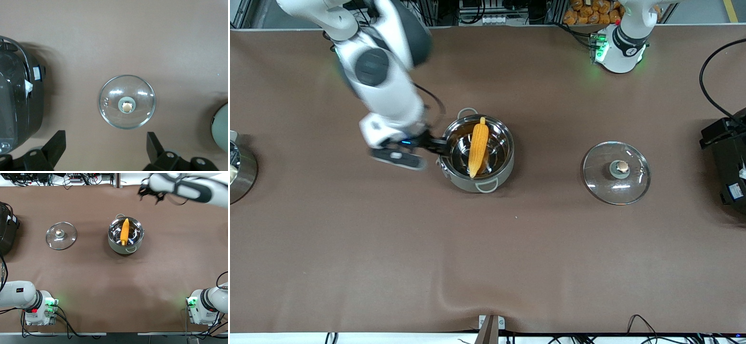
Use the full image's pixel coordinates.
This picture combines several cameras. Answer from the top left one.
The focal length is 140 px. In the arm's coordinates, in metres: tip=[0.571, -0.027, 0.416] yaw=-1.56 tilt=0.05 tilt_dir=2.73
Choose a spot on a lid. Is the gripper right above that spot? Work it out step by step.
Lid: at (126, 101)
Spot straight below the gripper: (115, 88)
Gap right in the image: about 0.046 m
Gap up in the image: about -0.050 m
Image right, in the arm's axes = (cos(yaw), sin(yaw)) = (cos(-1.56), sin(-1.56)) = (0.011, -1.000)
Image up, in the arm's axes = (-sin(yaw), cos(yaw)) = (1.000, 0.011)
Move = gap right * image right + gap up * image up = 0.046 * (0.011, -1.000) + (-0.050) * (1.000, 0.011) = (-0.049, -0.047) m
Target = tip + move = (0.571, -0.027) + (-0.049, -0.047) = (0.522, -0.074) m
Length of the move = sqrt((-0.049)^2 + (-0.047)^2) = 0.068 m
Lined up (within 0.02 m)? 0.068 >= 0.02, so no
